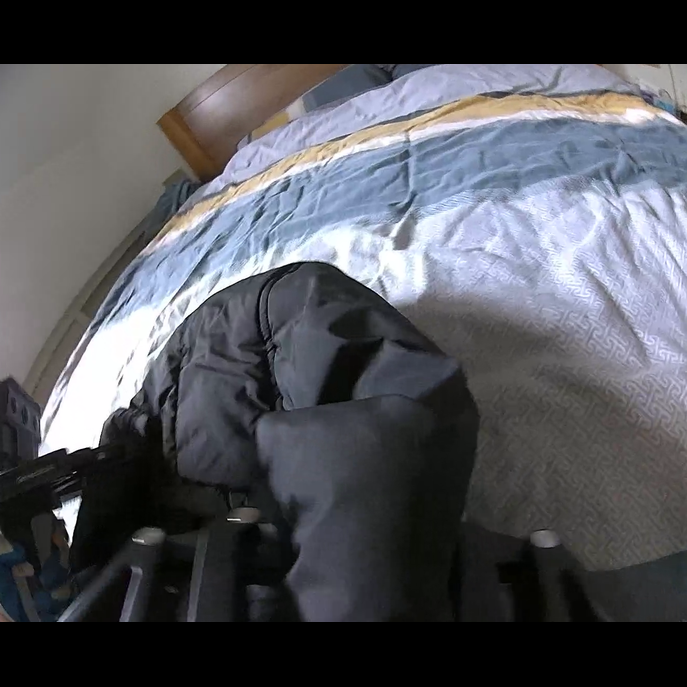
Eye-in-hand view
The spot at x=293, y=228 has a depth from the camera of 40.3 cm.
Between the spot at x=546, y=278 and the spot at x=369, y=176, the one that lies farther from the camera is the spot at x=369, y=176.
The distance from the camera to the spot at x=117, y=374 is 41.8 cm.
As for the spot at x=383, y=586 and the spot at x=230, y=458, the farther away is the spot at x=230, y=458.
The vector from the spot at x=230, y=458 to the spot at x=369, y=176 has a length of 42.7 cm.
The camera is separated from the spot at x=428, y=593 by 5.7 cm.
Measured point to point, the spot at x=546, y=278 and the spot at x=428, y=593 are 20.0 cm apart.
